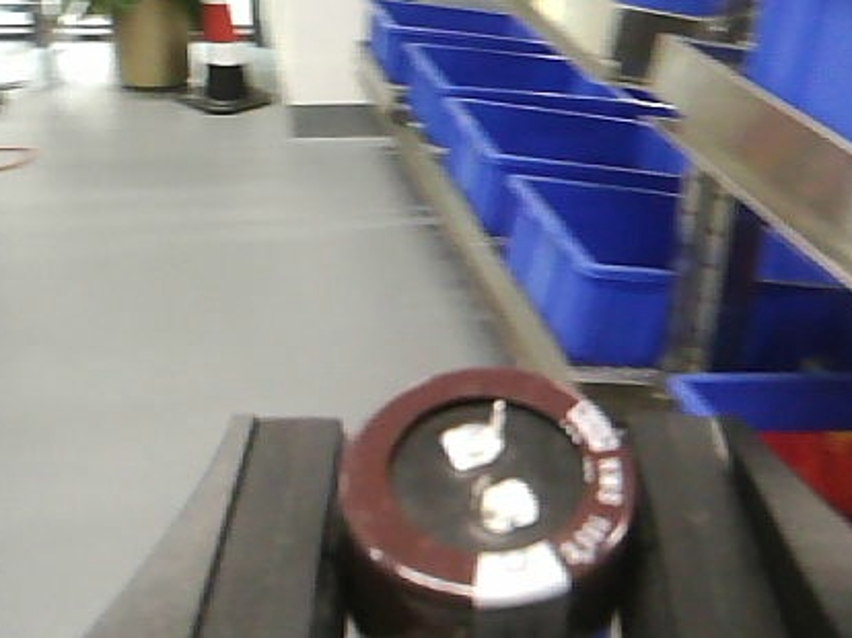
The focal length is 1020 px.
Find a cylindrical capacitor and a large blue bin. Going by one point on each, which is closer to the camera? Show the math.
Cylindrical capacitor: pixel (486, 492), depth ~ 10.3 cm
Large blue bin: pixel (591, 293), depth ~ 147.9 cm
Depths: 10.3 < 147.9
Closer: cylindrical capacitor
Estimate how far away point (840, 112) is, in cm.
94.2
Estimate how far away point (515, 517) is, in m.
0.101
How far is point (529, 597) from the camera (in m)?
0.095
